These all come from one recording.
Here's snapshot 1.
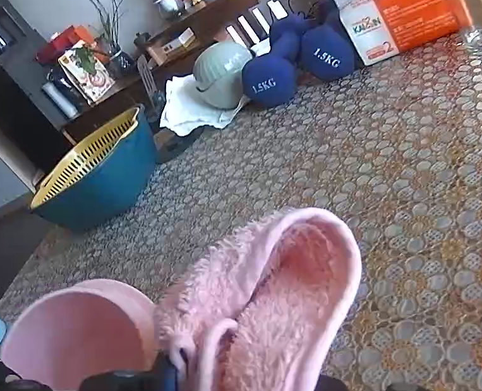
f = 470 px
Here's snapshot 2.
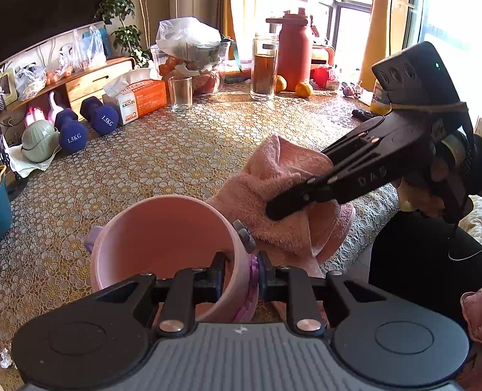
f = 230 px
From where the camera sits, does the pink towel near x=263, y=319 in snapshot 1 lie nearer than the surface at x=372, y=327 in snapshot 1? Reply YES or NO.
YES

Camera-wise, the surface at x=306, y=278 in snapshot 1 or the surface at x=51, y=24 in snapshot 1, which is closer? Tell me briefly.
The surface at x=306, y=278 in snapshot 1, I think.

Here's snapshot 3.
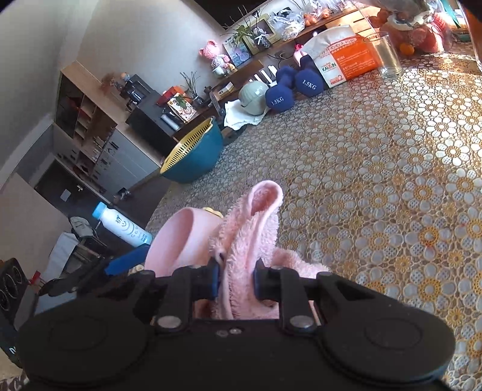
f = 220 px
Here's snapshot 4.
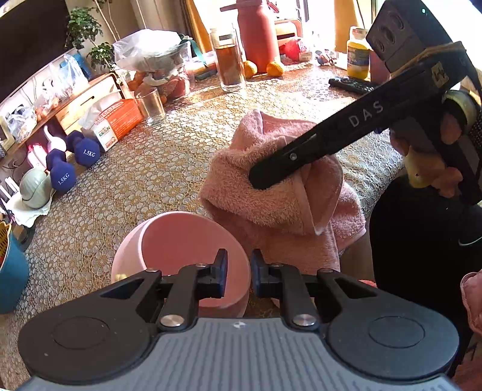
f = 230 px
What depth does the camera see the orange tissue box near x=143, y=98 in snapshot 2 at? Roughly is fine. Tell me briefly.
Roughly 45 cm from the viewpoint.

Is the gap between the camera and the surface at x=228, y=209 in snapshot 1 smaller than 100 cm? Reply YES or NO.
YES

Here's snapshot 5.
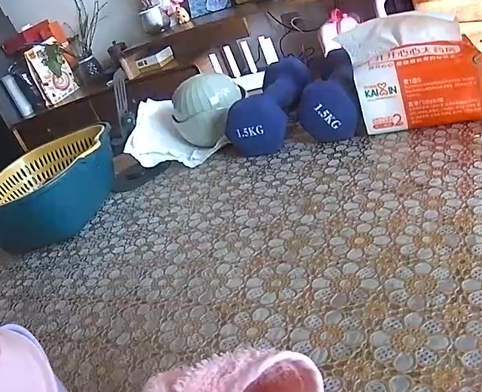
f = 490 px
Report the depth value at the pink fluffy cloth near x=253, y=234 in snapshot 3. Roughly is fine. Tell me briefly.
Its depth is about 11 cm.

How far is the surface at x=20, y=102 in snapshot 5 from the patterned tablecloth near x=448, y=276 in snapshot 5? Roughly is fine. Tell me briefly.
They're about 248 cm apart.

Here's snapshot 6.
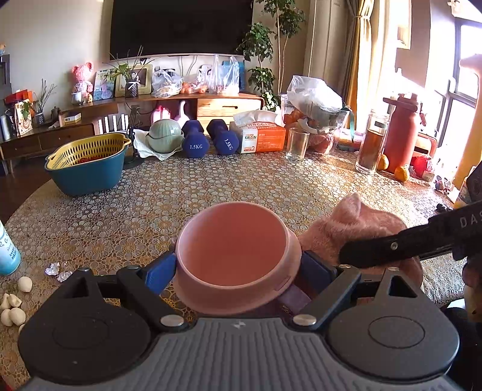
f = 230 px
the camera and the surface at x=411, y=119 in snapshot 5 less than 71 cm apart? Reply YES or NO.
YES

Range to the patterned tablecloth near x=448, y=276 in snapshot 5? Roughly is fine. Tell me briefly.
Looks like 28 cm.

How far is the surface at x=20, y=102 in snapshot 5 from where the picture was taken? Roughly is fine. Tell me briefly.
The surface at x=20, y=102 in snapshot 5 sits about 234 cm away.

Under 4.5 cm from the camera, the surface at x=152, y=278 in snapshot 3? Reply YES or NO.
NO

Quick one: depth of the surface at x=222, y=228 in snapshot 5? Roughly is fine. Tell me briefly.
The camera is 41 cm from the surface at x=222, y=228 in snapshot 5.

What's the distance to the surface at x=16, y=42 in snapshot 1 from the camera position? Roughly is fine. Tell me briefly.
Around 241 cm.

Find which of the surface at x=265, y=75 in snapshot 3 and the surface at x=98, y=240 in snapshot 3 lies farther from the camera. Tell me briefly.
The surface at x=98, y=240 in snapshot 3 is deeper.

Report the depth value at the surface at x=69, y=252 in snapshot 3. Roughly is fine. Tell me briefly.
About 239 cm.

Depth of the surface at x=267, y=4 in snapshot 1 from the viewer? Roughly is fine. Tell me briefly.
Depth: 189 cm.

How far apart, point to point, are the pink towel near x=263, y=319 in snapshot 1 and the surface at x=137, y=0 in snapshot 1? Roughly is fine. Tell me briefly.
Just about 236 cm.

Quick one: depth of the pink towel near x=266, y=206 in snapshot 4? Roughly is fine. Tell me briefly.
Estimated at 16 cm.

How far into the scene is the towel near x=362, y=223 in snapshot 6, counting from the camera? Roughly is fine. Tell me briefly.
Roughly 15 cm.

